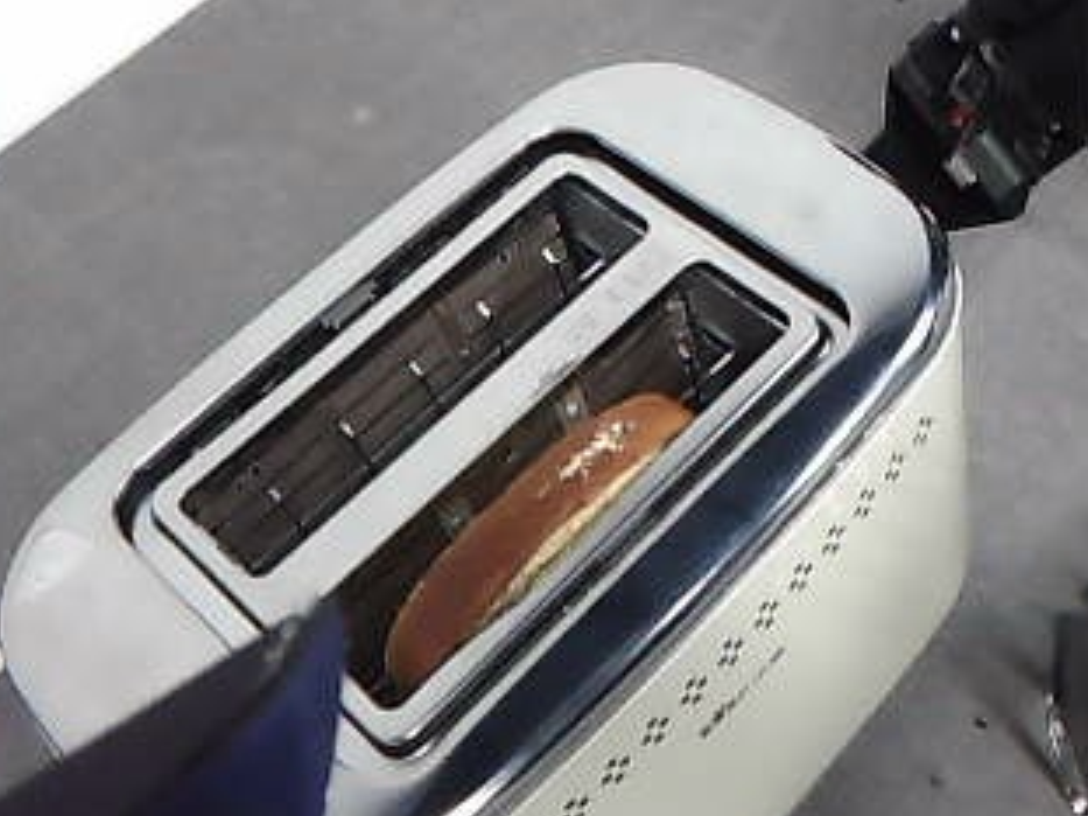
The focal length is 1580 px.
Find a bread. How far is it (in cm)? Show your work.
Location: (505, 551)
Edges: (385, 668), (657, 395)
Span in the image = sqrt((657 - 385)^2 + (668 - 395)^2) = 385 px
Real span ≈ 9.6 cm
Depth = focal length * real span / span in the image = 1580 * 9.6 / 385 = 39.4 cm
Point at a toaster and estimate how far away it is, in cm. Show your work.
Location: (652, 236)
Edges: (291, 292), (811, 782)
Span in the image = sqrt((811 - 291)^2 + (782 - 292)^2) = 714 px
Real span ≈ 21.4 cm
Depth = focal length * real span / span in the image = 1580 * 21.4 / 714 = 47.4 cm
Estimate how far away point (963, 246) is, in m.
0.642
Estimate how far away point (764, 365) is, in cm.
40.3
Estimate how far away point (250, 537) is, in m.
0.409
